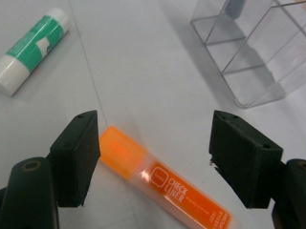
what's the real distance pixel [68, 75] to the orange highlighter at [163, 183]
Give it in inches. 5.2 inches
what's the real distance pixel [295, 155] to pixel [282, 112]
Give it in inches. 1.7 inches
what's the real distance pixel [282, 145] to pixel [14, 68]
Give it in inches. 9.6 inches
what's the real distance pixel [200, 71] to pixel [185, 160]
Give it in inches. 3.8 inches
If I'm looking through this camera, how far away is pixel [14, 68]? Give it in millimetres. 164 millimetres
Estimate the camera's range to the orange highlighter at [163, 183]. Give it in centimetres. 14.8 centimetres
